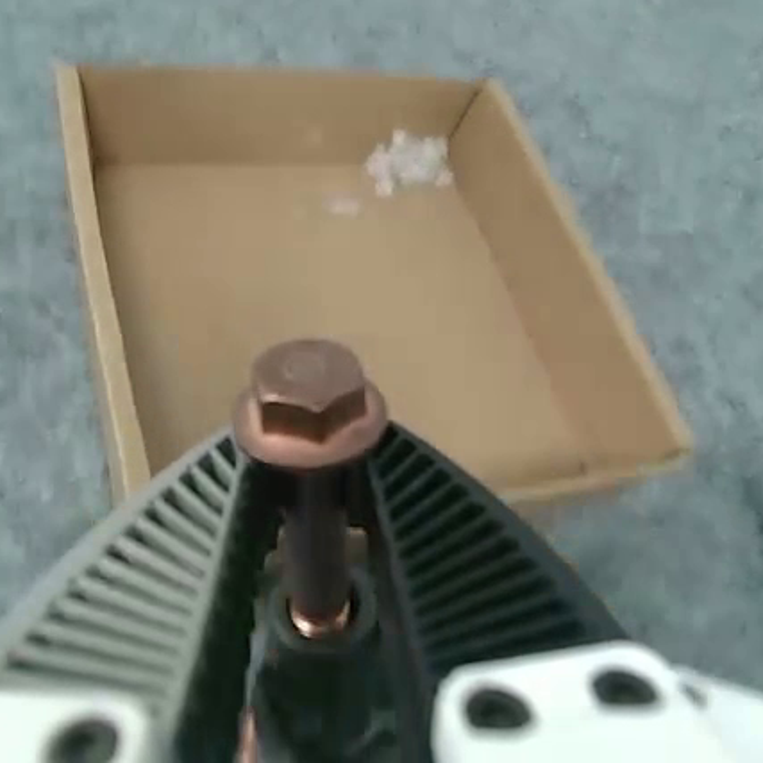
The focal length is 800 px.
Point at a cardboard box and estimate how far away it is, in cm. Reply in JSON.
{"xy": [472, 297], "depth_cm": 28.6}
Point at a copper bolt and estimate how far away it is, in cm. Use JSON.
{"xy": [310, 419], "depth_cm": 10.8}
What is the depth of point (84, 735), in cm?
7.1
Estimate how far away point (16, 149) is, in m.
0.270
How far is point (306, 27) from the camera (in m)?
0.352
